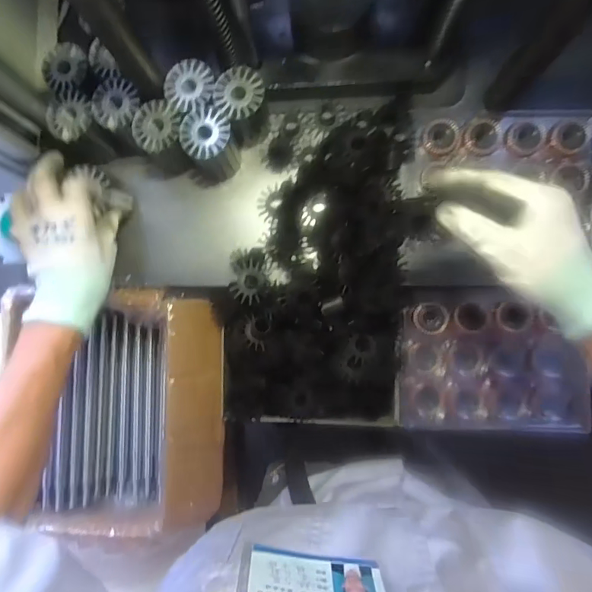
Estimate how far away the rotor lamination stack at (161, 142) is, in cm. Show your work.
Edge pixels: (152, 99), (170, 175)
Physical span ≈ 8.9 cm
Span in pixels = √((170 − 152)² + (175 − 99)²) = 78 px
Focal length ≈ 460 px
Depth = focal length × physical span / span in pixels = 460 × 8.9 / 78 = 52.5 cm
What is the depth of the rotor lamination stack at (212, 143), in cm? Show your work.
Edge pixels: (192, 110), (229, 178)
Physical span ≈ 8.6 cm
Span in pixels = √((229 − 192)² + (178 − 110)²) = 77 px
Depth = focal length × physical span / span in pixels = 460 × 8.6 / 77 = 51.4 cm
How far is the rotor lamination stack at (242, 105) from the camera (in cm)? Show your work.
Edge pixels: (242, 65), (242, 144)
Physical span ≈ 8.9 cm
Span in pixels = 144 − 65 = 79 px
Depth = focal length × physical span / span in pixels = 460 × 8.9 / 79 = 51.8 cm
